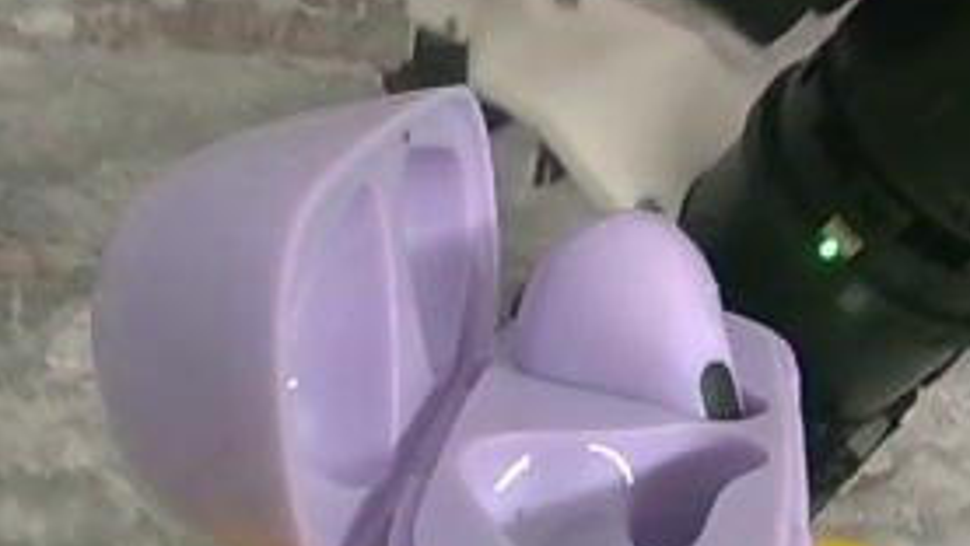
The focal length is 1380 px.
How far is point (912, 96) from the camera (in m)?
0.215
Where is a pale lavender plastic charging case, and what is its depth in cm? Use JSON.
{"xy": [485, 516], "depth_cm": 6.6}
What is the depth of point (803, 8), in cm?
20.6
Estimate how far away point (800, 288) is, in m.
0.239
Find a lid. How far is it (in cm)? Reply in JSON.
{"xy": [295, 288], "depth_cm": 6.2}
